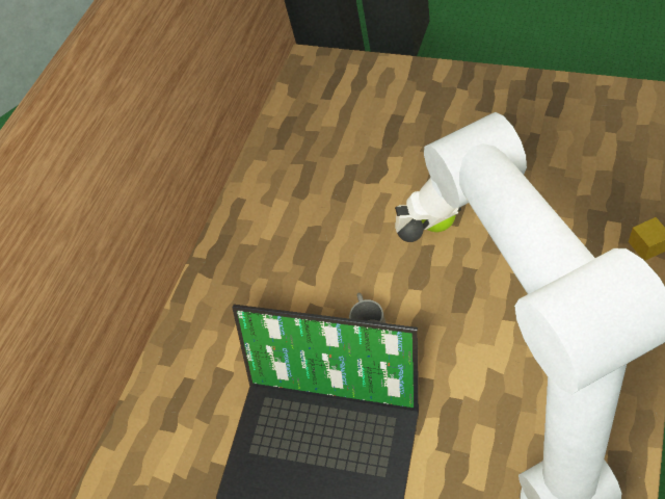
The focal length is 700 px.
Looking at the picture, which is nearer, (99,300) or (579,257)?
(579,257)

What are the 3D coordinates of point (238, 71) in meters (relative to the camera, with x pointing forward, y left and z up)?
(1.687, 0.224, 0.424)

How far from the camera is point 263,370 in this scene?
1.370 metres

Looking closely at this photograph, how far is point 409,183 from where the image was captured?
162.7 centimetres

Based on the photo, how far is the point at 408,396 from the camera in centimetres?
130.1

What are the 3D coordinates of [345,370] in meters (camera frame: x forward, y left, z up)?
(1.305, -0.024, -0.224)

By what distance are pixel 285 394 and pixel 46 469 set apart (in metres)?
0.446

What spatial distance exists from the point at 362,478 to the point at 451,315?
1.218 ft

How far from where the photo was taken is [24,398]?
1194 mm

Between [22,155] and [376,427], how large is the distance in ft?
2.512

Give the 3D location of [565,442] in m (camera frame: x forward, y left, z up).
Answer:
(0.868, -0.290, -0.240)

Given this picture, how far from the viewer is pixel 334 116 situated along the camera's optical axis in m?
1.782

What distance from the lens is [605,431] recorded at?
84.2 centimetres

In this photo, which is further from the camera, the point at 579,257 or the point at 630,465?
the point at 630,465

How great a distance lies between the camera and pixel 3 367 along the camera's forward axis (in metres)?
1.137

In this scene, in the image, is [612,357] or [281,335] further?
[281,335]

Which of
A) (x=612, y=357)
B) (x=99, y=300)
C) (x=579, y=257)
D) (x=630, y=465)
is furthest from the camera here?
(x=99, y=300)

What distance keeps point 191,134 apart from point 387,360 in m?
0.665

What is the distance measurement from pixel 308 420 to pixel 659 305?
0.825 m

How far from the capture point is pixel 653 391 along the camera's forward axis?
1272 mm

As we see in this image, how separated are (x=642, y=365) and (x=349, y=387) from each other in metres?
0.551

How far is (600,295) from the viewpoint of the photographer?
0.661 metres

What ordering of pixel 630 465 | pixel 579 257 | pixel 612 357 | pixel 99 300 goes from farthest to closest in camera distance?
1. pixel 99 300
2. pixel 630 465
3. pixel 579 257
4. pixel 612 357
